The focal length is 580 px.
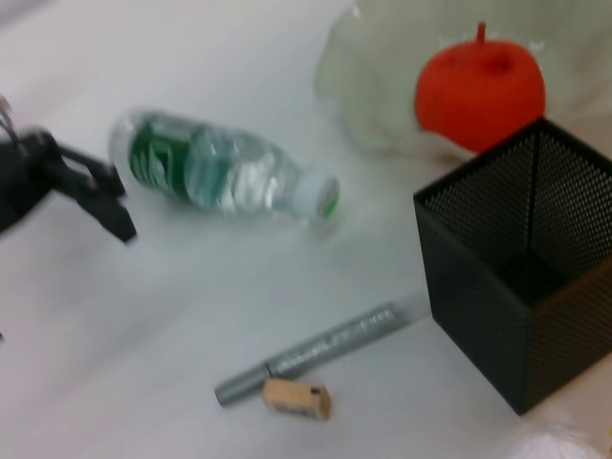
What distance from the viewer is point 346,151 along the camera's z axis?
0.434 m

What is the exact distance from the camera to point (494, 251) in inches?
12.50

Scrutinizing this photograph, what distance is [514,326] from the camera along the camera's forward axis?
0.229m

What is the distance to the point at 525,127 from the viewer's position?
26.0cm

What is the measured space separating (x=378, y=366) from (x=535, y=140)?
0.473ft

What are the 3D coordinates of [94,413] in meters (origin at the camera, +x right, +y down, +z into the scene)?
(-0.128, 0.107, 0.343)

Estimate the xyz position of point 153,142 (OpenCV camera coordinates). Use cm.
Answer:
(-10.6, -5.9, 38.7)

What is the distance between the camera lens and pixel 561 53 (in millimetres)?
426

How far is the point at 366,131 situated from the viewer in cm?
38.5

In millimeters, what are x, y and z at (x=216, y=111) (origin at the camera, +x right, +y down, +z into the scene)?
(-83, -104, 503)

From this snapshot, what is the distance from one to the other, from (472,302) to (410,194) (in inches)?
5.83

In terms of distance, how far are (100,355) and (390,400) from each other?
18.6cm

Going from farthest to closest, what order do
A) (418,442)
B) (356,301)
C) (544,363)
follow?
(356,301) > (418,442) > (544,363)

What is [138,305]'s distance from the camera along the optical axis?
387 millimetres

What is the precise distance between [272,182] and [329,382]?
12.7 centimetres

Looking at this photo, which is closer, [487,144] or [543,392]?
[543,392]

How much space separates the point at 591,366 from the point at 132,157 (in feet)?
1.013

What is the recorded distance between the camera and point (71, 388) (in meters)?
0.358

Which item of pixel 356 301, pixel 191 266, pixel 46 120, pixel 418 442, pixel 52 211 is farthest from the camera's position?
pixel 46 120

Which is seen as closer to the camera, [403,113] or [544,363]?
[544,363]

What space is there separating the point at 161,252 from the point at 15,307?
108 mm

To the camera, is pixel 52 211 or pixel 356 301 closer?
pixel 356 301

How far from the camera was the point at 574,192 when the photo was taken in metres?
0.271
